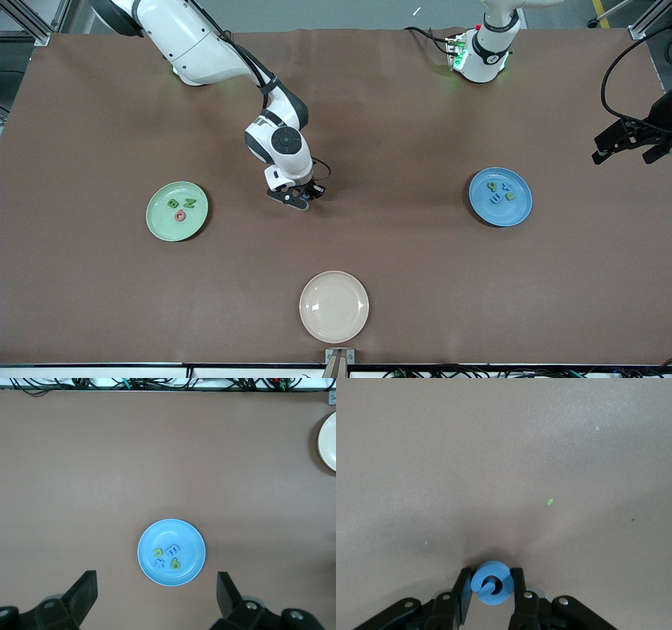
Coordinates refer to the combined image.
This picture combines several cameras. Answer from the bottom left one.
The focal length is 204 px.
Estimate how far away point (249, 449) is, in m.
0.620
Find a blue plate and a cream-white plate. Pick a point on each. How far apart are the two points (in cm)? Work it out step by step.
Blue plate: pixel (190, 535), depth ≈ 61.5 cm
Cream-white plate: pixel (328, 441), depth ≈ 60.9 cm
Offset across the image ≈ 50.5 cm
Depth offset = 61.5 - 60.9 = 0.6 cm
Straight-line distance = √(offset across the image² + depth offset²) = √(50.5² + 0.6²) = 50.5 cm
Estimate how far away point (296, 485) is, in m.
0.620
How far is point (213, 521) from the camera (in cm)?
62.1
